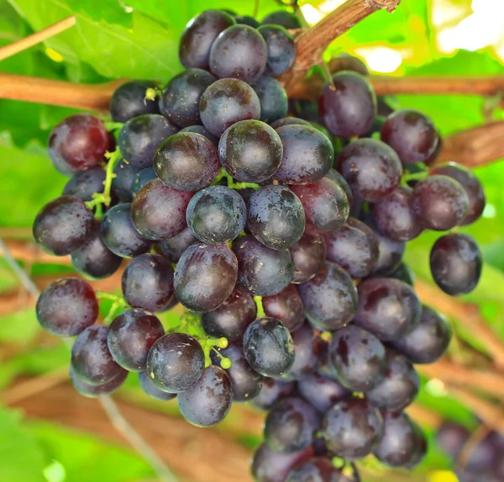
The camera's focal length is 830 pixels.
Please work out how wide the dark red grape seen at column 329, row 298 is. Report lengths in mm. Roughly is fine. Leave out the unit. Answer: 19
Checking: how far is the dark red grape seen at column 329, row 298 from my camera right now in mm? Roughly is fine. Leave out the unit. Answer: 272
